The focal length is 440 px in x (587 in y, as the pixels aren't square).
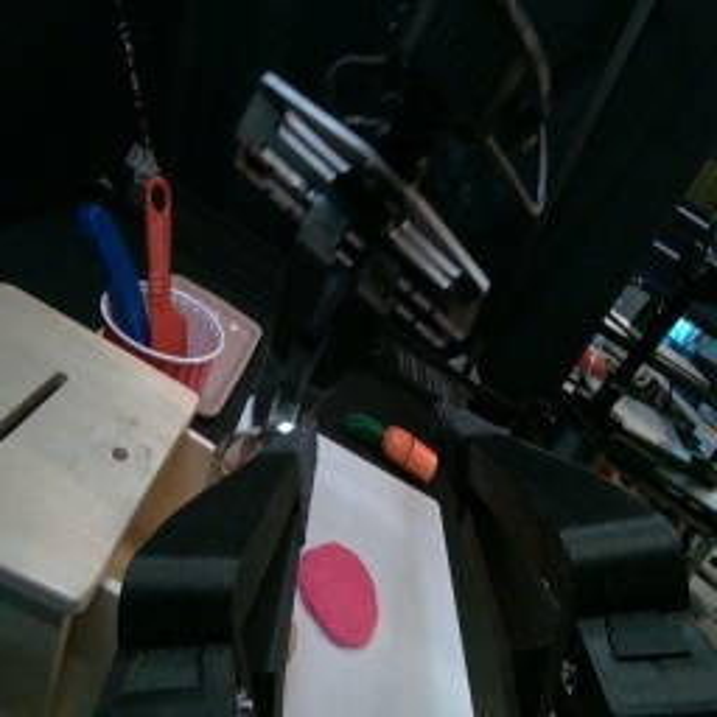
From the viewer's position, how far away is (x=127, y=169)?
0.755m

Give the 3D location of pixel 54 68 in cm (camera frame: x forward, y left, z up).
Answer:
(56.4, 40.0, 28.9)

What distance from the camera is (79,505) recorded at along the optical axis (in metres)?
0.207

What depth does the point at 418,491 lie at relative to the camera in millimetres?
541

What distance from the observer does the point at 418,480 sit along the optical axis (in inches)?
22.07

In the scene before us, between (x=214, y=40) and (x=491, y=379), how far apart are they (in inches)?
27.29

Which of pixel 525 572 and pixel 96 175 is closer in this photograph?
pixel 525 572

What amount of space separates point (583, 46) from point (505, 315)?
36.0 centimetres

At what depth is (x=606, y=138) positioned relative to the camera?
0.743 meters

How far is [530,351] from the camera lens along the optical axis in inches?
34.49

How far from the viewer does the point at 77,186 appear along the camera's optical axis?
643 mm

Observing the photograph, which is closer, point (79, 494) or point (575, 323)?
point (79, 494)

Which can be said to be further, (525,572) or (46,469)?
(46,469)

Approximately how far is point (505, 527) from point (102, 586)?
0.192 m

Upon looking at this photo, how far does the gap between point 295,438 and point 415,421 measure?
549 millimetres

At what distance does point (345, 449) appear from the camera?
1.743ft

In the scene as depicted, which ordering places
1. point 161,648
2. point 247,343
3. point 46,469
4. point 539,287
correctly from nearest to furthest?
point 161,648
point 46,469
point 247,343
point 539,287

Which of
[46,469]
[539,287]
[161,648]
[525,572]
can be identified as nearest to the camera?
[161,648]

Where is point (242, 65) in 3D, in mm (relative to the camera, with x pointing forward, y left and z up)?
(736, 202, 379)

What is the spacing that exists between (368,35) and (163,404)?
24.17 inches

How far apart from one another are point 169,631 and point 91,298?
0.512 m

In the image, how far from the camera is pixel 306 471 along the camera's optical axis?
0.131 meters

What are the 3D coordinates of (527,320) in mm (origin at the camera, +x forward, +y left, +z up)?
(857, -326, 64)
